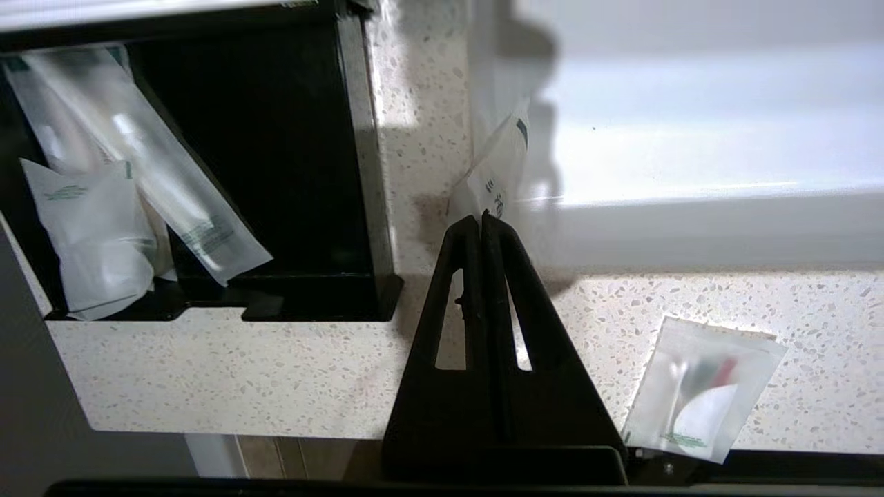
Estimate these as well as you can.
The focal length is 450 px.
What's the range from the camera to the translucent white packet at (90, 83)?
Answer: 0.223 m.
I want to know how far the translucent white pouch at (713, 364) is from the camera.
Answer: 0.266 m.
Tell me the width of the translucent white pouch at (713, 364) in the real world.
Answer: 0.068 m.
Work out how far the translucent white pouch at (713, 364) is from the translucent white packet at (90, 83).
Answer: 0.375 m.
